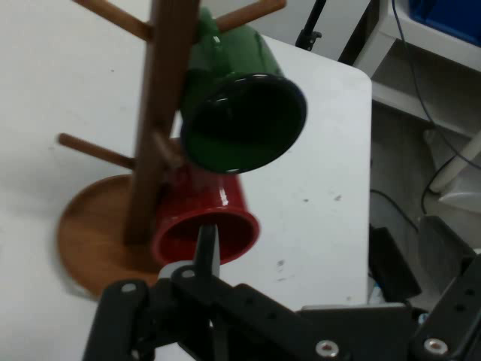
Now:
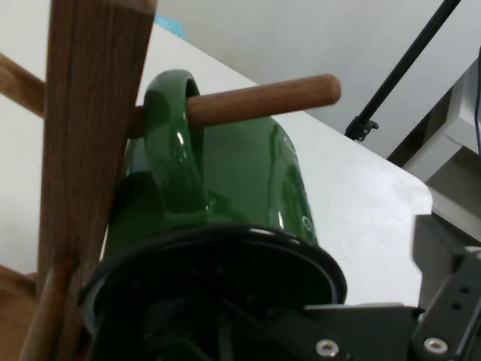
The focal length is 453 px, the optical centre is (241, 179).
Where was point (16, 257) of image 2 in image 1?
[81, 177]
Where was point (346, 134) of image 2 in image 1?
[296, 45]
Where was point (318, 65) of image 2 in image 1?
out of view
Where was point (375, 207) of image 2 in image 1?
[329, 98]
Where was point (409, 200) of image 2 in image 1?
[354, 88]
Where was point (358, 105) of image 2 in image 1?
[302, 20]
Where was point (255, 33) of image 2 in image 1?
out of view
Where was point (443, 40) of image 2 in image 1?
out of view
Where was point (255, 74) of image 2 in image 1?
hidden
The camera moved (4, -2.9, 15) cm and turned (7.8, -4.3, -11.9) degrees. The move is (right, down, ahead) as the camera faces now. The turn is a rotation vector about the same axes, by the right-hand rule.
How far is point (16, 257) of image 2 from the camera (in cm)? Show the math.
Same point in image 1: (81, 177)
Lens distortion: small
With the camera's turn undone = (81, 177) rotated by (-7.8, 4.3, 11.9) degrees = (115, 209)
Parallax in x = 115 - 16 = 99 px
Pixels from centre = 115 - 241 = -126 px
Depth = (focal length × move right - pixels from centre × move ahead) / parallax = (453 × 4 - (-126) × 15) / 99 = (1812 - (-1890)) / 99 = 3702 / 99 = 37.4 cm
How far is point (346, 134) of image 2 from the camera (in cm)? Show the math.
Same point in image 1: (296, 45)
Lens distortion: small
With the camera's turn undone = (296, 45) rotated by (-7.8, 4.3, 11.9) degrees = (349, 125)
Parallax in y = 125 - 134 = -9 px, too small to triangulate
Estimated depth ≈ 79.3 cm
